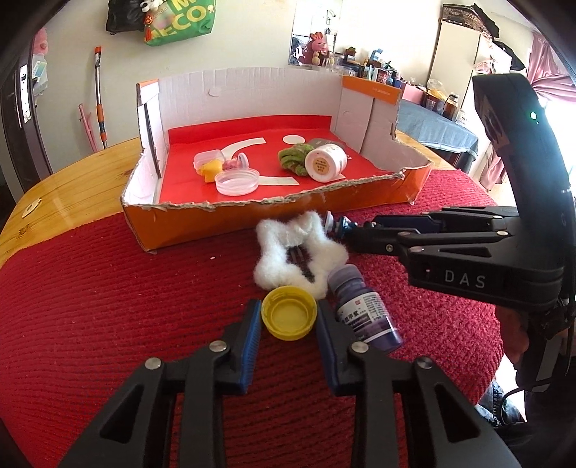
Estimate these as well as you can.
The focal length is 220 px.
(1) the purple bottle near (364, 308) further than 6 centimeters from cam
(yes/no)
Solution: Yes
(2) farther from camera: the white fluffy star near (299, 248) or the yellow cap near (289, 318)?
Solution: The white fluffy star
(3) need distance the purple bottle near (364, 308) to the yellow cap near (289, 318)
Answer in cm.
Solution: Approximately 4.2 centimeters
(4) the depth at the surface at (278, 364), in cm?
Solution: Approximately 10.8 centimeters
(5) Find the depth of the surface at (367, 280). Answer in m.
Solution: Approximately 0.150 meters
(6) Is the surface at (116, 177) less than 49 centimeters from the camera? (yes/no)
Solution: Yes
